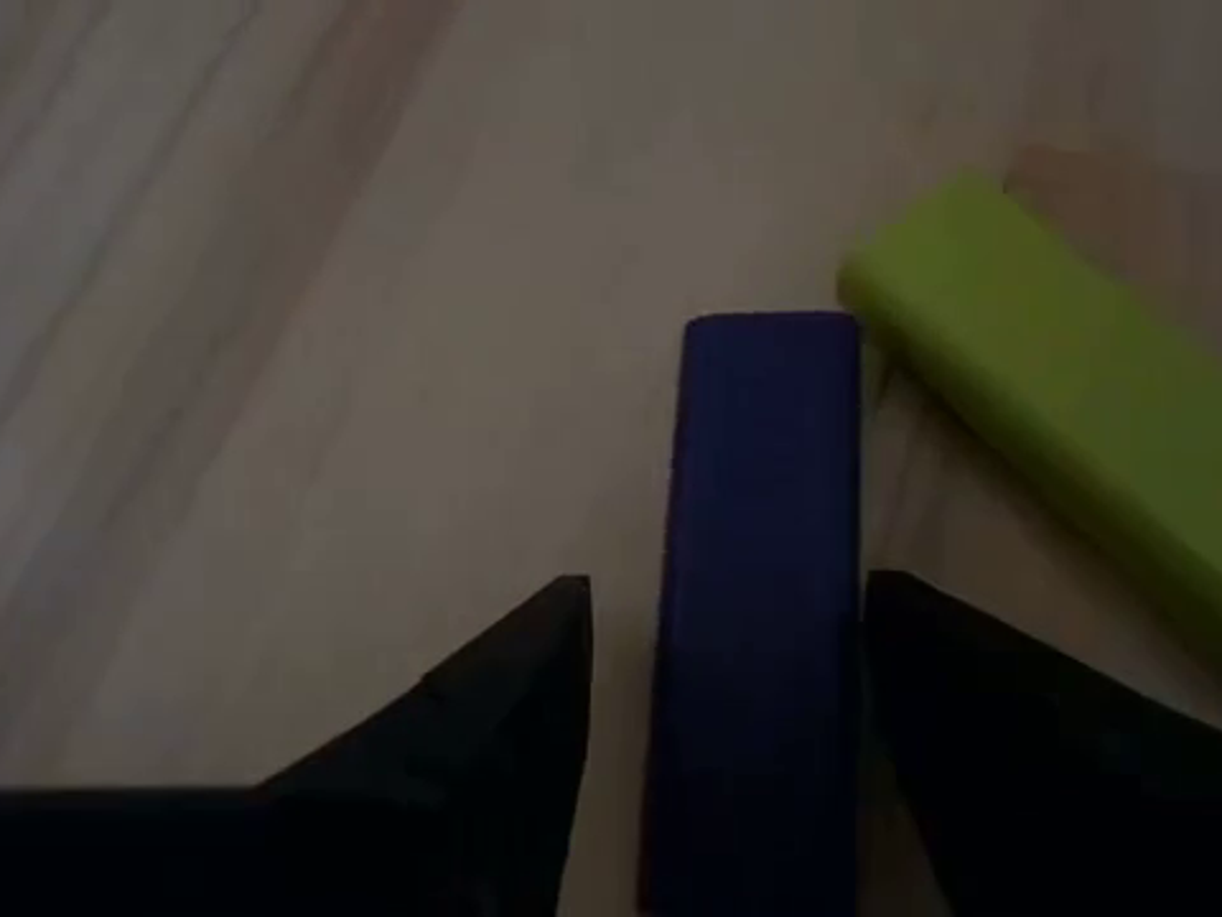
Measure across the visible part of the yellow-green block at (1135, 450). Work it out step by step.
Actual size ≈ 2.6 cm
Edge pixels: (1075, 528), (1211, 354)
Size in the image = sqrt((1211 - 1075)^2 + (528 - 354)^2) = 221 px
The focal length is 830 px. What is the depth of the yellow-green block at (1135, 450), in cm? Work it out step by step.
Distance = focal length * actual size / size in the image = 830 * 2.6 / 221 = 9.8 cm
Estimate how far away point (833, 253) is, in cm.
12.6
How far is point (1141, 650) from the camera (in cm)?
10.1
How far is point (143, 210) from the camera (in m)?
0.159
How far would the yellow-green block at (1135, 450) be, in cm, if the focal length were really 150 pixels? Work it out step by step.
Distance = focal length * actual size / size in the image = 150 * 2.6 / 221 = 1.8 cm
